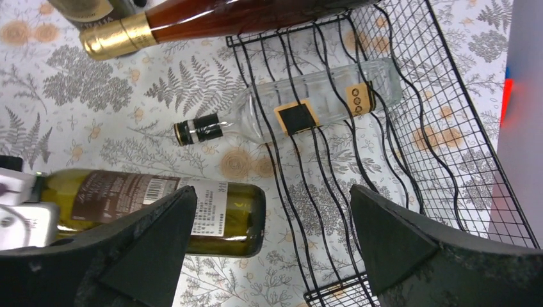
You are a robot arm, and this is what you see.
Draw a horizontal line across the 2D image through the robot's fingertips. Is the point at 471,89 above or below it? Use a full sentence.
In the 2D image, the point at 471,89 is above the robot's fingertips.
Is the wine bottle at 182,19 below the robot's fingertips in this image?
No.
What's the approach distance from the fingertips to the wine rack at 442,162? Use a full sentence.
Along the tool axis, the wine rack at 442,162 sits beyond the tool tip by 15.6 cm.
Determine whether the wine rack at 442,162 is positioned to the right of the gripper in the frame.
Yes
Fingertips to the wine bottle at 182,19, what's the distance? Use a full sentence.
The Euclidean distance from the gripper fingertips to the wine bottle at 182,19 is 19.5 cm.
